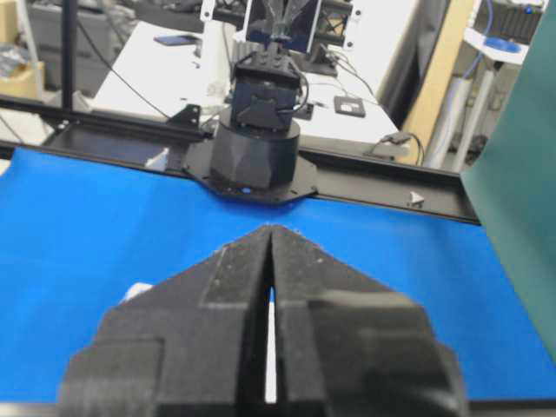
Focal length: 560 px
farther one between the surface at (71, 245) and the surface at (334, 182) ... surface at (334, 182)
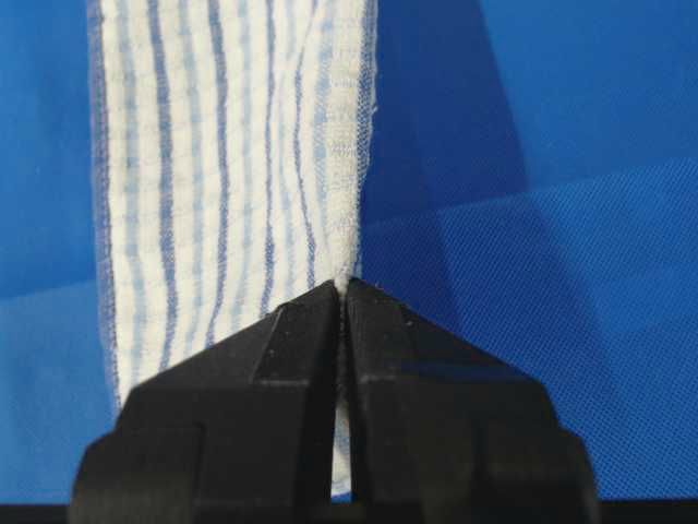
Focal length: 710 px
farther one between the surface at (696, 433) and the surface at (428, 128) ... surface at (428, 128)
